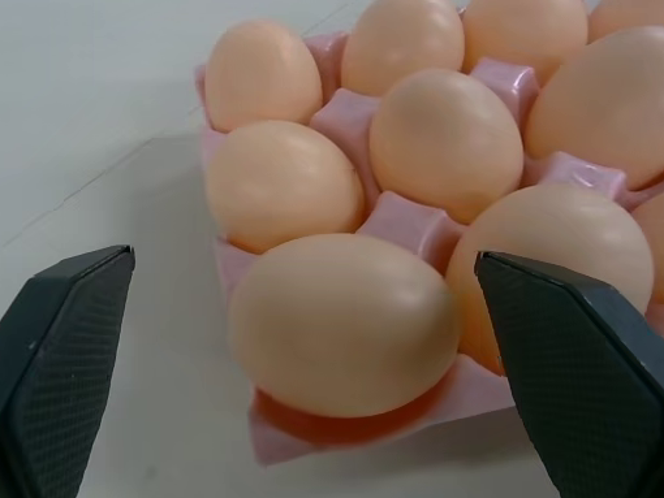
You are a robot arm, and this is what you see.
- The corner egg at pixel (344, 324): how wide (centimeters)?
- About 4.6 cm.
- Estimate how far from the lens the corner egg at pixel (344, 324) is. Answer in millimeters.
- Roughly 94 mm from the viewpoint.
